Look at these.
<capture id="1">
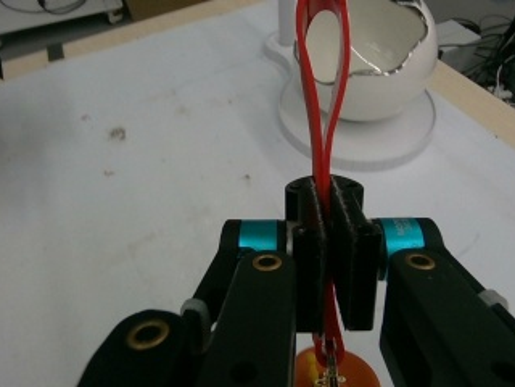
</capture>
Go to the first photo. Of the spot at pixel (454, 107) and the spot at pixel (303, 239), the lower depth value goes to the spot at pixel (303, 239).
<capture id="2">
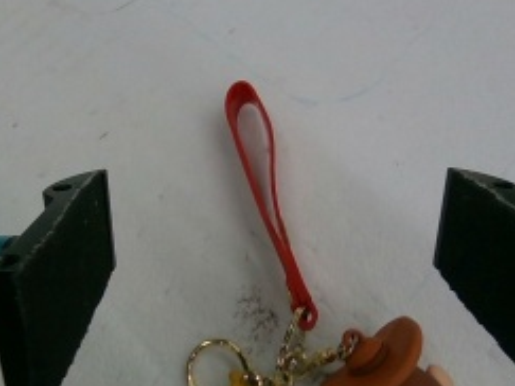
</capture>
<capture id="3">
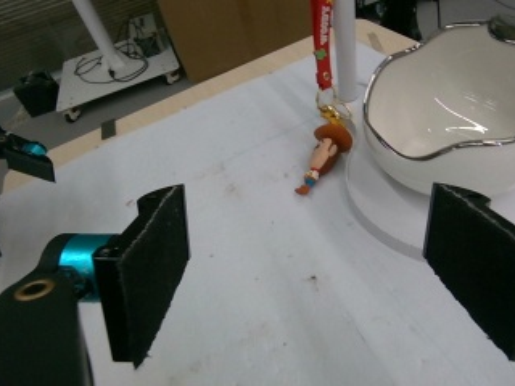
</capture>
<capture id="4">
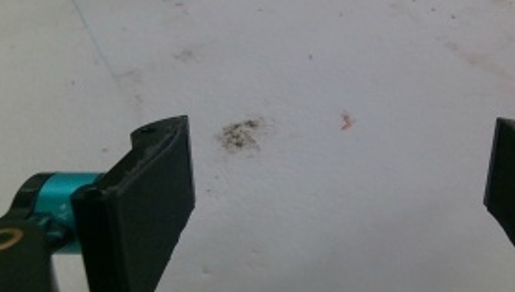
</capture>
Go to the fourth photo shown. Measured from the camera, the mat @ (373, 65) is 23.6 cm away.
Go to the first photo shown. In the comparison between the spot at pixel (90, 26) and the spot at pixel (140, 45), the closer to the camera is the spot at pixel (140, 45).
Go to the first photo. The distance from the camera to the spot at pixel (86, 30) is 181.1 cm.
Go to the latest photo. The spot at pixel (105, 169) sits 20.2 cm from the camera.
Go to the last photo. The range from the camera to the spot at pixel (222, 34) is 26.7 cm.
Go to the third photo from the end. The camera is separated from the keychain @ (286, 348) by 17.6 cm.
